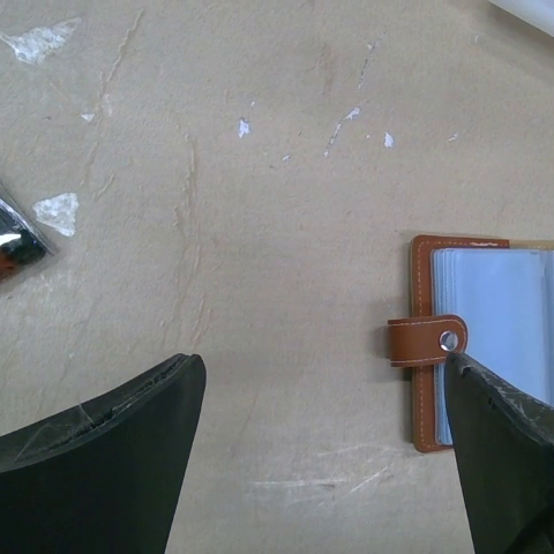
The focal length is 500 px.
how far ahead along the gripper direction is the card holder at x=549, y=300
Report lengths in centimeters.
About 8.5 cm

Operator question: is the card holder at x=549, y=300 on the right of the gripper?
Yep

